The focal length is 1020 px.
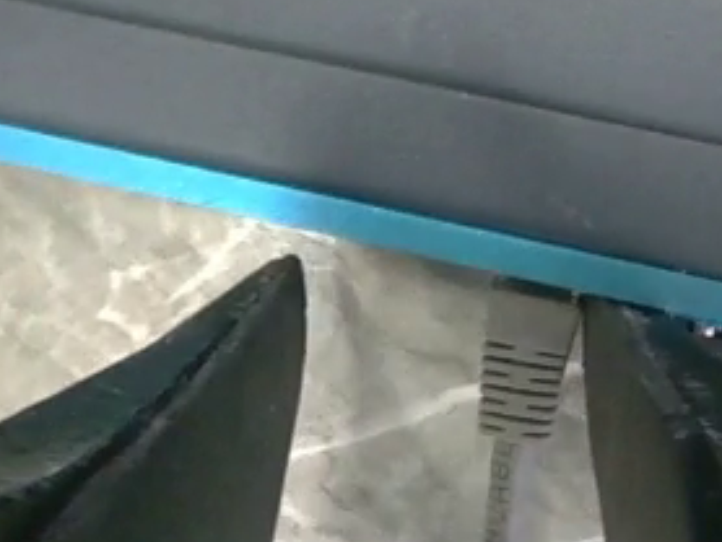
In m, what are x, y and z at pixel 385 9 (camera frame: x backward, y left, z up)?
(-0.125, -0.003, 0.032)

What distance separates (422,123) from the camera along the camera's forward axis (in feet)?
0.413

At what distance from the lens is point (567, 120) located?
0.122m

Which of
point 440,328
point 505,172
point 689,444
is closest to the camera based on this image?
point 689,444

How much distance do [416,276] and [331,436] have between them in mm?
32

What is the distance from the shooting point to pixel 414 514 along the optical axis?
0.176 metres

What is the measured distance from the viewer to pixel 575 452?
168 millimetres

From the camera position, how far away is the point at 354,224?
130 mm

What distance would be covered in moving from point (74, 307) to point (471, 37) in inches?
3.60

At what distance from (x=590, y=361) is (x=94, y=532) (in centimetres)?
7.6

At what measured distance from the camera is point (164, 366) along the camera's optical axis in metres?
0.105

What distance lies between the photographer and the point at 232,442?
11.2 centimetres

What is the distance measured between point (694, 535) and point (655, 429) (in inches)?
0.66

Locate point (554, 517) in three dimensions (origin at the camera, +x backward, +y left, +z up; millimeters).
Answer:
(-171, -32, -41)

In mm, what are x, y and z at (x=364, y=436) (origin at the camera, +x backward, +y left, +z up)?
(-175, -1, -27)

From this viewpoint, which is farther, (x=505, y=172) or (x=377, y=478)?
(x=377, y=478)

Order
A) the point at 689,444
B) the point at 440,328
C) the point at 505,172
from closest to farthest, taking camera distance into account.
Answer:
the point at 689,444 < the point at 505,172 < the point at 440,328

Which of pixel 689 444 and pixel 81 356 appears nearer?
pixel 689 444

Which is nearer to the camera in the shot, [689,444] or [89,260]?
[689,444]

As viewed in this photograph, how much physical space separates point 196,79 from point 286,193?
0.019 metres

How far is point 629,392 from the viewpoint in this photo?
0.102 metres

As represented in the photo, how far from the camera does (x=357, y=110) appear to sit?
127 mm
